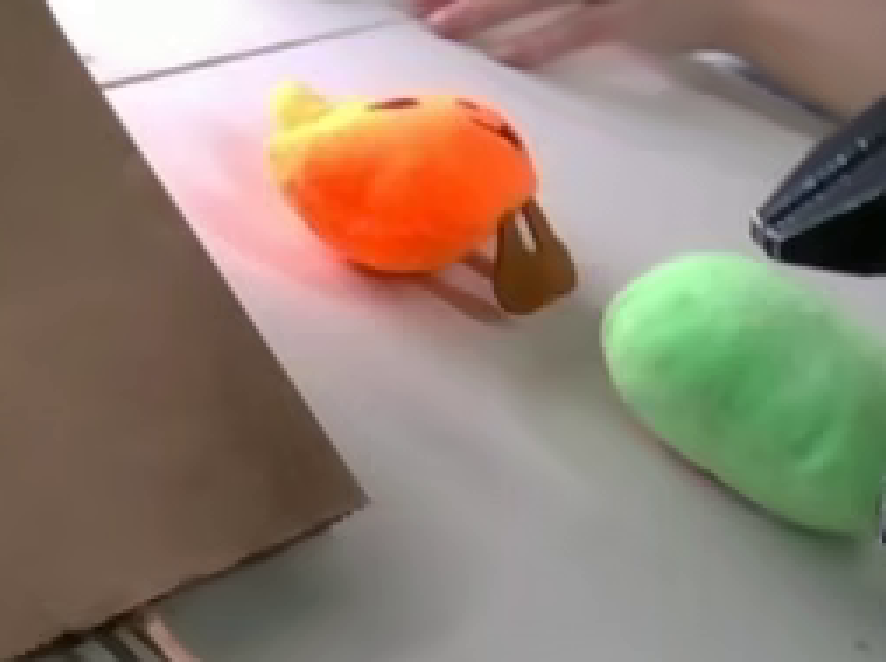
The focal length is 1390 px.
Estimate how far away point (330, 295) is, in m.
0.39
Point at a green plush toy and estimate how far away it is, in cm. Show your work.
Position in the image: (775, 387)
Edges: (707, 475), (838, 310)
Apparent span = sqrt((838 - 707)^2 + (475 - 310)^2) = 211 px
Physical span: about 5.4 cm
Distance = focal length * physical span / apparent span = 1390 * 5.4 / 211 = 35.6 cm
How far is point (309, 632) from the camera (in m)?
0.28
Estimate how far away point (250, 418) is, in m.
0.29
